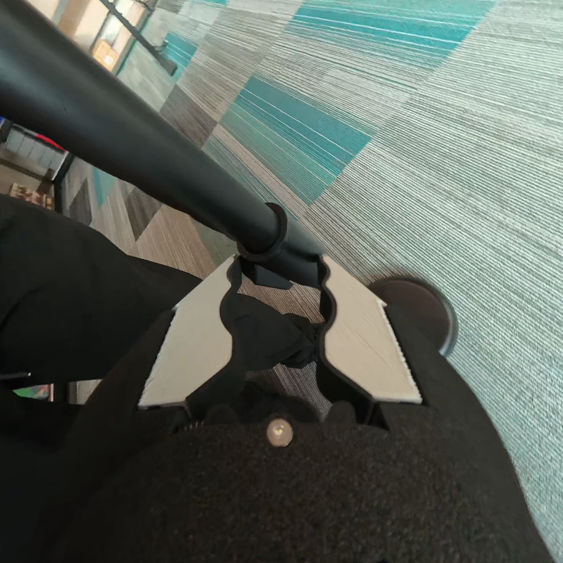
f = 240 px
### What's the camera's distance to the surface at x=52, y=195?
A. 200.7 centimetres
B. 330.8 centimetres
B

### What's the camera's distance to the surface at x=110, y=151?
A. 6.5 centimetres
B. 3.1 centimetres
A

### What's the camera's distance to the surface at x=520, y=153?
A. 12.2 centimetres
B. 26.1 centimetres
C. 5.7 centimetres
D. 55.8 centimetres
D

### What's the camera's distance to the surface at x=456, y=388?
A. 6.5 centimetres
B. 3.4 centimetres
A

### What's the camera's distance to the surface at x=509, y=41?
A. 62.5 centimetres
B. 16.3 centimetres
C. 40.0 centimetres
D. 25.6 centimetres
A

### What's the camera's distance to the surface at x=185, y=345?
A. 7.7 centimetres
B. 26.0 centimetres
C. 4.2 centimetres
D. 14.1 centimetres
A

